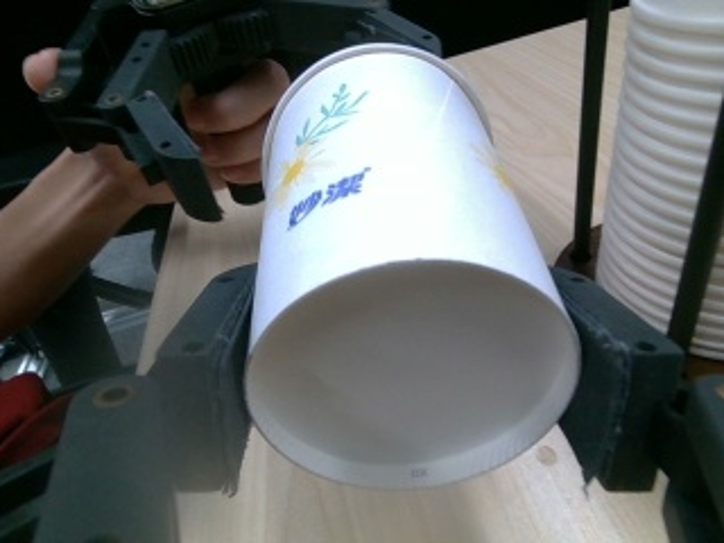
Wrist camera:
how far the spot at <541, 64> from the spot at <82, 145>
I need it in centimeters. 37.6
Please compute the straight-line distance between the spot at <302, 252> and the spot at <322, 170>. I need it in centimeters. 1.7
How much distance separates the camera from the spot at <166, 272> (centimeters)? 28.2
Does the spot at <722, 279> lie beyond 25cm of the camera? nope
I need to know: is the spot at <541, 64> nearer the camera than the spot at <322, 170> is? nope
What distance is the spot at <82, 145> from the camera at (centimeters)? 15.8
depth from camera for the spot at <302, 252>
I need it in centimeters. 6.4
